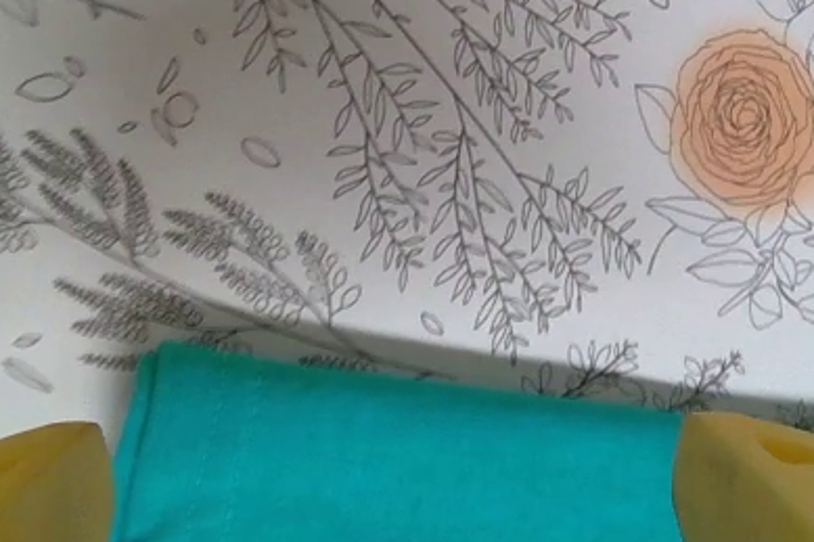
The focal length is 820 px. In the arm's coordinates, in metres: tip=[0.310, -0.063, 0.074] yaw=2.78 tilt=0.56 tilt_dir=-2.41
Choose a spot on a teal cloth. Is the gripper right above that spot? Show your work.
Teal cloth: at (312, 511)
Where the gripper would land: (301, 351)
Offset right in the picture ≈ 0.001 m
Offset up in the picture ≈ -0.028 m
Picture right, in the arm's axes = (cos(yaw), sin(yaw)) = (cos(2.78), sin(2.78)) = (-0.935, 0.354)
Picture up, in the arm's axes = (-sin(yaw), cos(yaw)) = (-0.354, -0.935)
Move = offset right × picture right + offset up × picture up = 0.001 × (-0.935, 0.354) + (-0.028) × (-0.354, -0.935) = (0.009, 0.027) m
Target = tip + move = (0.310, -0.063) + (0.009, 0.027) = (0.319, -0.036) m
Length of the move = √(0.009² + 0.027²) = 0.028 m
Lined up (within 0.02 m)? 0.028 ≥ 0.02, so no
